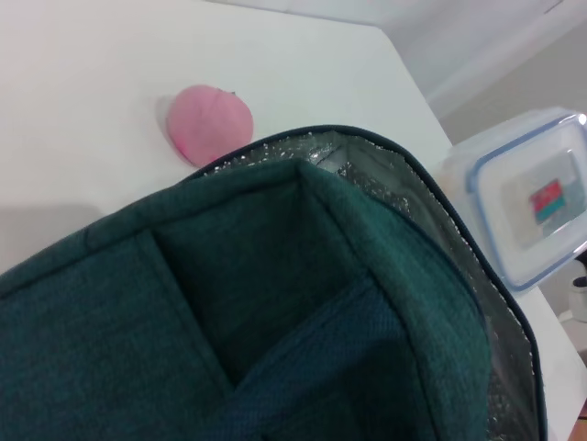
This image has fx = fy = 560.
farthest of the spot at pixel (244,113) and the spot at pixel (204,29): The spot at pixel (204,29)
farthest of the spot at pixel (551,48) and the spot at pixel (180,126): The spot at pixel (551,48)
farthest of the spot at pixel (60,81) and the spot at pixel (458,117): The spot at pixel (458,117)
